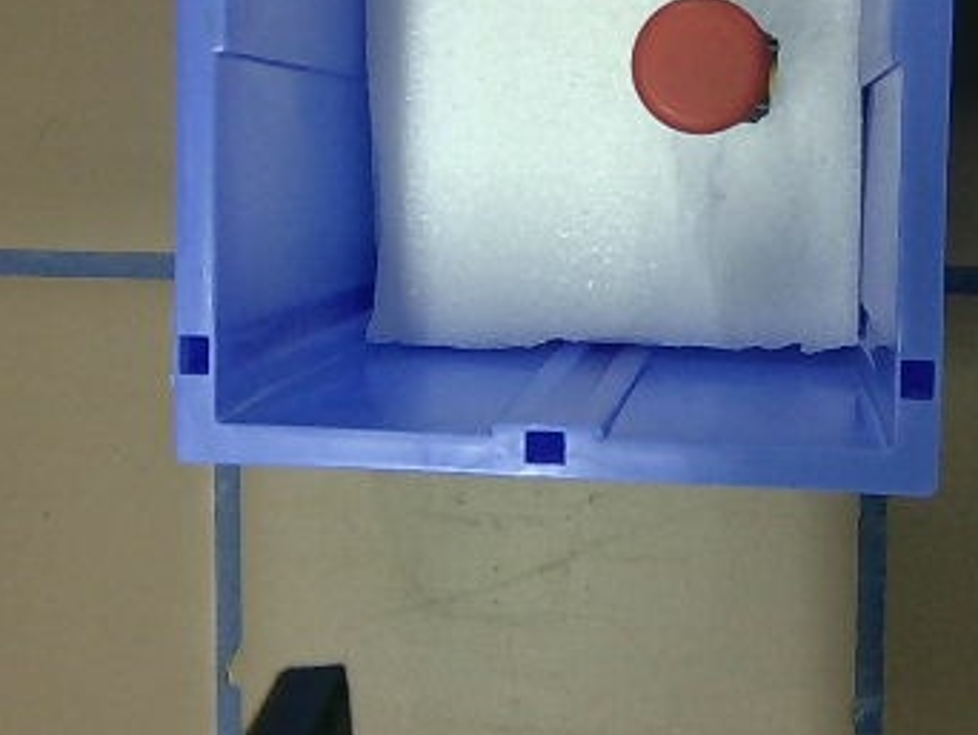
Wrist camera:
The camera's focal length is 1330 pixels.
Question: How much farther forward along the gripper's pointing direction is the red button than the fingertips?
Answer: 8.4 inches

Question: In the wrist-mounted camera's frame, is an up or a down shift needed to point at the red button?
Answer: up

